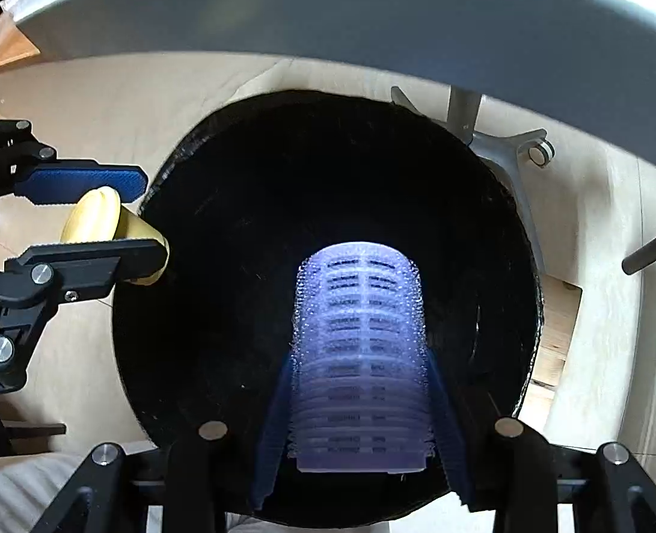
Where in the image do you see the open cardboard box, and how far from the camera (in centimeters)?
Not found.
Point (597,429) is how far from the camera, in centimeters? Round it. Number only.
65
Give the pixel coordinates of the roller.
(359,348)
